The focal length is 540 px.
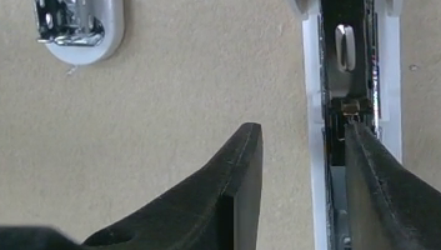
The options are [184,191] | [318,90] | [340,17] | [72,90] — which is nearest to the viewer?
[184,191]

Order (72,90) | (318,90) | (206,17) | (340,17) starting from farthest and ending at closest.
1. (72,90)
2. (206,17)
3. (318,90)
4. (340,17)

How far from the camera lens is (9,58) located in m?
0.21

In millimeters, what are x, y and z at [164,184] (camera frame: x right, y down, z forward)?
(-19, 21, 203)

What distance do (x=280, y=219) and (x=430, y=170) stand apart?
0.06 m

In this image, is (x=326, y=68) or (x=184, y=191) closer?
(x=184, y=191)

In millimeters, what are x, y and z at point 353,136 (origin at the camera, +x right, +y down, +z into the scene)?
(32, 3, 128)

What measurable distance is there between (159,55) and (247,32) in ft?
0.11

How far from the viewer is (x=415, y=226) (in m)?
0.08

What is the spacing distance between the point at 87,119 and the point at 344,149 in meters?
0.10

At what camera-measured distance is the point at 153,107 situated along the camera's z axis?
0.20 m

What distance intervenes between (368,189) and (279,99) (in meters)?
0.09

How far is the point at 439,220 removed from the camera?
78 mm

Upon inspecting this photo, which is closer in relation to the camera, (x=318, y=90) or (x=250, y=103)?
(x=318, y=90)

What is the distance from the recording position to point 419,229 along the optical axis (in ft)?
0.24

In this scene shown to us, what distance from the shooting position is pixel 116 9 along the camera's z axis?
18.3cm

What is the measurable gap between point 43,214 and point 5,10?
7.6cm

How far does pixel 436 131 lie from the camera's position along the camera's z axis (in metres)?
0.17

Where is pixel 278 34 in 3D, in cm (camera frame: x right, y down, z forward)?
(1.9, -3.0, 17.6)

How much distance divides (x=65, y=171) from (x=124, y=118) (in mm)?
32

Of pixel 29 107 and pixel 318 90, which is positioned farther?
pixel 29 107

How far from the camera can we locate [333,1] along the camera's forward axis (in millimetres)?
126

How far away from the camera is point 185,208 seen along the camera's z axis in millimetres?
90
